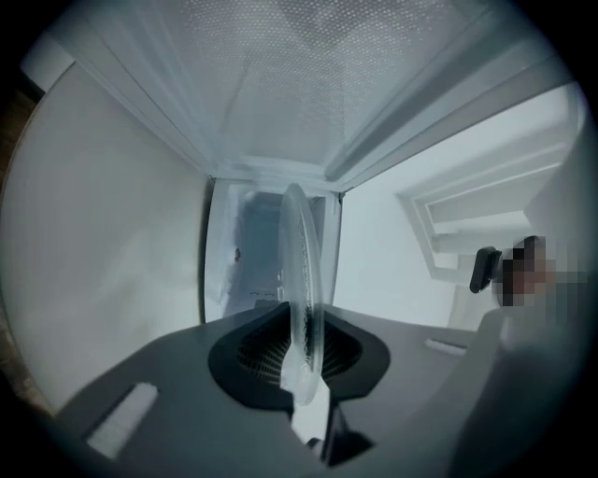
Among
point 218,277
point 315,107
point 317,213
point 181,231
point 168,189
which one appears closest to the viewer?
point 315,107

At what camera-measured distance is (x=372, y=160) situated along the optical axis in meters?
0.124

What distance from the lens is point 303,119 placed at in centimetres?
10.1

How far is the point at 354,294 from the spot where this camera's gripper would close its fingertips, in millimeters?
642

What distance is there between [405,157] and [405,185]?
0.724m

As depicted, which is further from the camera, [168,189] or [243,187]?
[243,187]

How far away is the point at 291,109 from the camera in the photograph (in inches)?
3.58

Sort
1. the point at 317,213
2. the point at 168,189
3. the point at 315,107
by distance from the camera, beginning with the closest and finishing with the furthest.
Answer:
the point at 315,107, the point at 168,189, the point at 317,213

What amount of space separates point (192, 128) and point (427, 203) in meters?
1.240

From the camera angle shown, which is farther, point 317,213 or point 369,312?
point 369,312

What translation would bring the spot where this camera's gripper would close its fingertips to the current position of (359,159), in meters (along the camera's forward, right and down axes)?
(0.020, 0.057, -0.136)

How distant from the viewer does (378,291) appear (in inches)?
26.48

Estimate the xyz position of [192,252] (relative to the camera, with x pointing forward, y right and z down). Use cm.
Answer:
(20.2, -17.2, 2.4)

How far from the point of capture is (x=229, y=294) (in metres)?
0.297

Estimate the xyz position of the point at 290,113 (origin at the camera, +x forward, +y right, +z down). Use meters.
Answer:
(0.096, -0.006, -0.104)

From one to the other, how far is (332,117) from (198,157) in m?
0.171

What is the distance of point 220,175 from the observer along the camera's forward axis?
0.211m

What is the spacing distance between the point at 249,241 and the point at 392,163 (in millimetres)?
434

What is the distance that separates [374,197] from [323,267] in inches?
25.32

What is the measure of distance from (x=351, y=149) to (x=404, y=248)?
84.5 centimetres

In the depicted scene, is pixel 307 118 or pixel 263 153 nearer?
pixel 307 118

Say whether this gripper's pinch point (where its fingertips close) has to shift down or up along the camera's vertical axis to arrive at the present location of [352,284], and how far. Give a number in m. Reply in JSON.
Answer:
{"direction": "down", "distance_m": 0.173}

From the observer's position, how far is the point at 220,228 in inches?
8.87

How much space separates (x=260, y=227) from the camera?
476mm

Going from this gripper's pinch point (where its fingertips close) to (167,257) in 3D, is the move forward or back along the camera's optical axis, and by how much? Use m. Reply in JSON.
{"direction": "forward", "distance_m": 0.035}

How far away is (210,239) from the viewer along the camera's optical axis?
0.221 meters

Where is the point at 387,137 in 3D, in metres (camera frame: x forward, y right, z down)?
(0.088, 0.072, -0.081)
